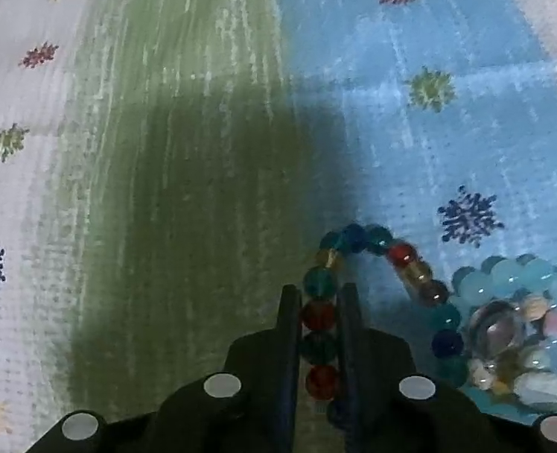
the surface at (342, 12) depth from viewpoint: 192 mm.
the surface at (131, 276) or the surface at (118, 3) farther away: The surface at (118, 3).
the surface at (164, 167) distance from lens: 170 mm.
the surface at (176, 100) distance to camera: 182 mm.
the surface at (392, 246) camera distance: 143 mm.
